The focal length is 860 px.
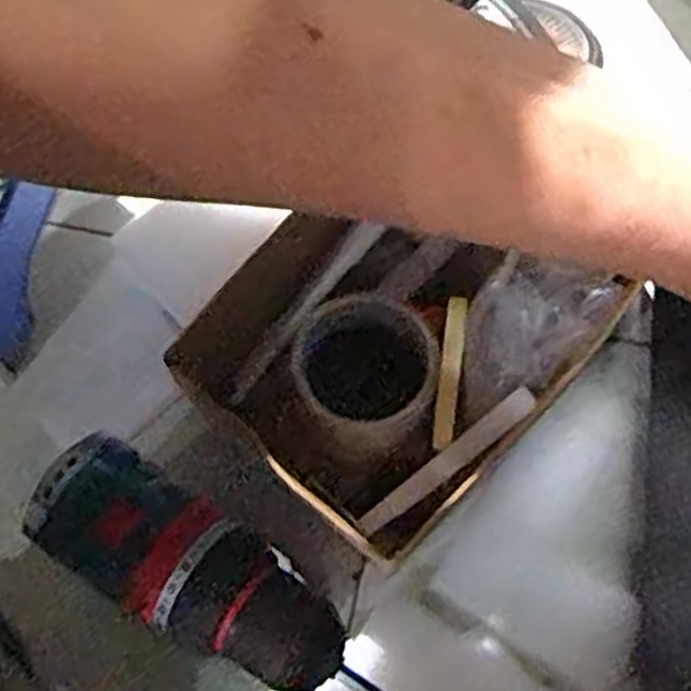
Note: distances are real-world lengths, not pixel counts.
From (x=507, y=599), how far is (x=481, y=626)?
0.03 metres

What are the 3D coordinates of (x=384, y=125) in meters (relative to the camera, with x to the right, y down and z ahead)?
(0.009, -0.053, 0.208)

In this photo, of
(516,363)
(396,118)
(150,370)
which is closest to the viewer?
(396,118)

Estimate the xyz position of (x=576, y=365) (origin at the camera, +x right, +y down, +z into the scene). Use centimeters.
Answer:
(13.8, 1.2, 50.9)

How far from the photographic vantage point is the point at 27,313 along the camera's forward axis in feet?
2.08

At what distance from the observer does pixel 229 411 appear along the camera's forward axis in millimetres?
508

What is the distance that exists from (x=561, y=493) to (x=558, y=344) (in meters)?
0.13

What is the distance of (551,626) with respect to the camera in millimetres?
542

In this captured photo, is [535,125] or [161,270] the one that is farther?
[161,270]

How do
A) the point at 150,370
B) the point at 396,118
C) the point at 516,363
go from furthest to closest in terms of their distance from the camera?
the point at 150,370, the point at 516,363, the point at 396,118

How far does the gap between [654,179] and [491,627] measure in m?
0.40

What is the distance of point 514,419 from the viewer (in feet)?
1.67

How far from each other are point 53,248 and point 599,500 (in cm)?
43.2

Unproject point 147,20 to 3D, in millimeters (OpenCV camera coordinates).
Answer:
(-46, -75, 201)

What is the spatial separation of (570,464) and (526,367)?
12.3 centimetres

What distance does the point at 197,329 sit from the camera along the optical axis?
1.693ft

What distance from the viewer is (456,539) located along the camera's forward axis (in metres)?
0.58

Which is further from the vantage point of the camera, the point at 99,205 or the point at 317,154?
the point at 99,205

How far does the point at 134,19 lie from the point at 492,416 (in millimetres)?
358

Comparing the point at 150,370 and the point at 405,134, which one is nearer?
the point at 405,134

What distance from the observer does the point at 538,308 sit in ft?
1.67

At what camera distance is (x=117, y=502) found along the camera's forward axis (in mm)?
365

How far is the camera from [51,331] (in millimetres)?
639
